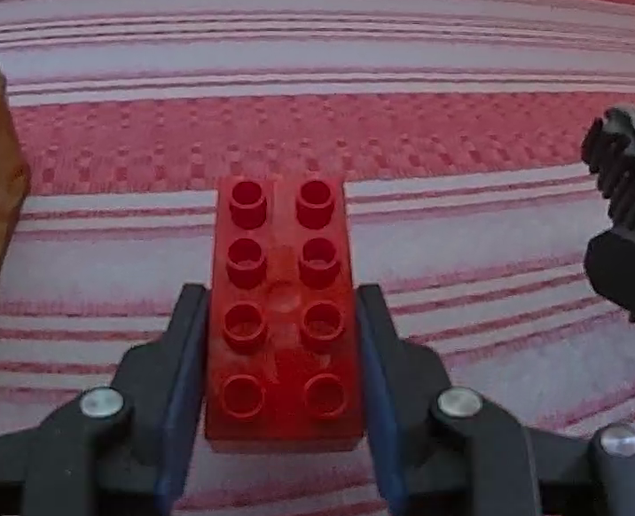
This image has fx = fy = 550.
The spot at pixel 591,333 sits 17 cm from the camera.
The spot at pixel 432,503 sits 7 cm from the camera.
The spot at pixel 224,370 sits 11 cm from the camera.
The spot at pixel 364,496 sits 13 cm from the camera.
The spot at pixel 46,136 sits 19 cm from the camera.
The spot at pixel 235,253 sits 12 cm from the camera.
